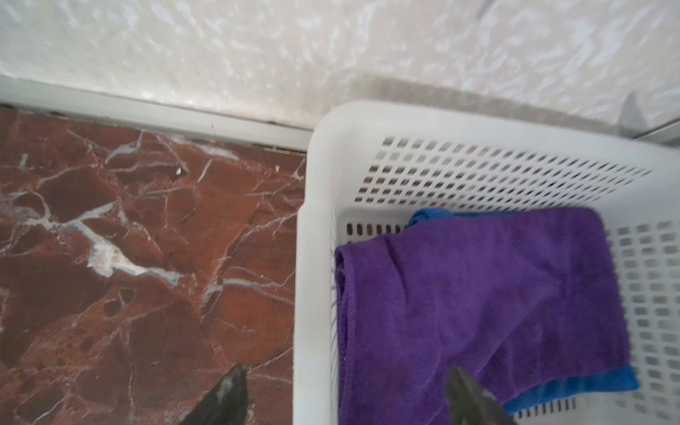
### Nearer to camera: the dark purple towel at pixel x=489, y=307, or the white basket at pixel x=447, y=124?
white basket

### how far is the white basket at pixel x=447, y=124 from the point at x=561, y=143 in real life
Measure in inches. No need to be exact.
4

### I want to know how far the point at x=136, y=349 is from the camera. Measure in inches. No need to be exact.
8

### Taking 5 inches as the threshold, is the point at x=561, y=143 beyond it from the camera? True or false?
True

### How far apart are the dark purple towel at pixel x=489, y=307 and the royal blue towel at pixel x=586, y=384 in real space, point to point? Measure in inches. No need to be exact.
5

### Is the camera more than 18 inches away from the royal blue towel at pixel x=586, y=384? True or false?
False

### The point at x=615, y=42 or the point at x=510, y=246, which one's closer?
point at x=615, y=42

### Let me know the depth of the point at x=89, y=195. Measure in inches. No need to be exact.
8

